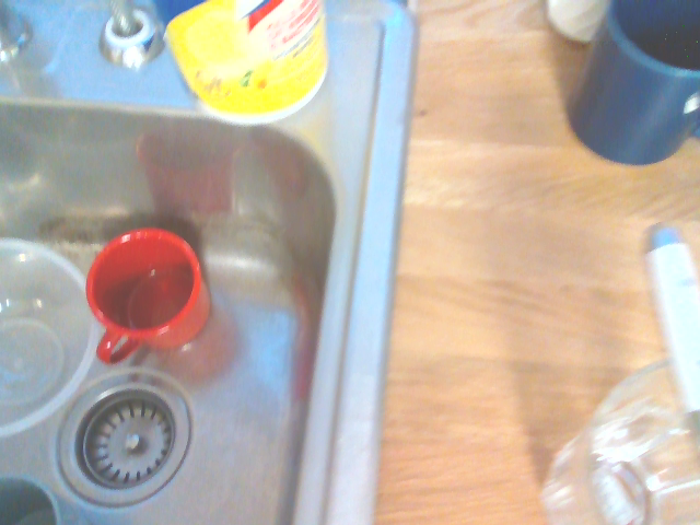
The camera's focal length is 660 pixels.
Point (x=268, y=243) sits 59.7cm from the camera.
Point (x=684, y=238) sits 41.7cm from the camera.
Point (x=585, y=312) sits 40.1cm from the camera.
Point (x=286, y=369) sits 58.7cm from the camera.
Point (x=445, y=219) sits 42.8cm from the camera.
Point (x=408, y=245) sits 42.2cm from the camera.
